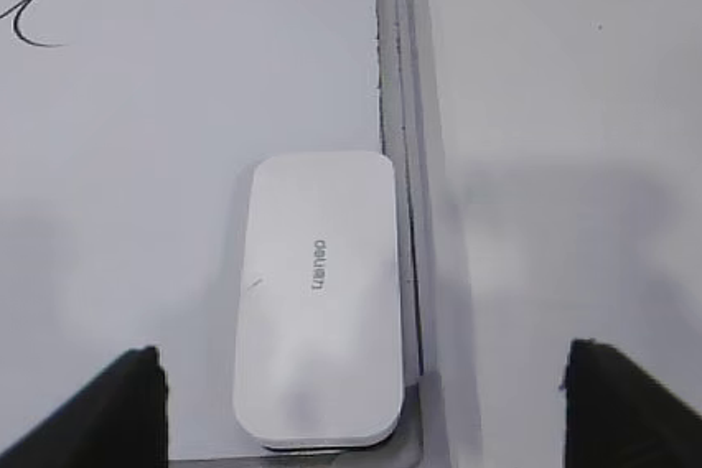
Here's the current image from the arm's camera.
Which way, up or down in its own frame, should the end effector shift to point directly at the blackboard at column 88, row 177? Down.
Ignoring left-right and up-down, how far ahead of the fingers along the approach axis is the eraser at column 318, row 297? 17.2 centimeters.
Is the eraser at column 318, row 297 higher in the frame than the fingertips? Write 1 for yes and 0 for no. 1.
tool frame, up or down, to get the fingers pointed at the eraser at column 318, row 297 Down.
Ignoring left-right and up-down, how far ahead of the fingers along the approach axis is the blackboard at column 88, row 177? 26.5 centimeters.
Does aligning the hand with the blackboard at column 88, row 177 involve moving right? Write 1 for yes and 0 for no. 0
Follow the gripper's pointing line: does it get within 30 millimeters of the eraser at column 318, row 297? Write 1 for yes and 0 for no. 0
